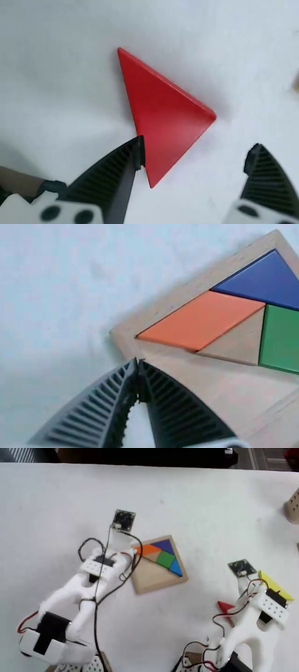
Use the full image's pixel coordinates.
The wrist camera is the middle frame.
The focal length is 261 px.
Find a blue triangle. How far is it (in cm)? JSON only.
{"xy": [269, 283], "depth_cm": 15.2}
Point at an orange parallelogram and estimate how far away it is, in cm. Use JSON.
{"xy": [202, 321], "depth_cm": 14.5}
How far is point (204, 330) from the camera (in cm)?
14.4
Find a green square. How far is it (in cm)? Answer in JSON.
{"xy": [291, 340], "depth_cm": 14.6}
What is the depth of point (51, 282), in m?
0.152
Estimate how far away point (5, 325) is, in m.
0.146
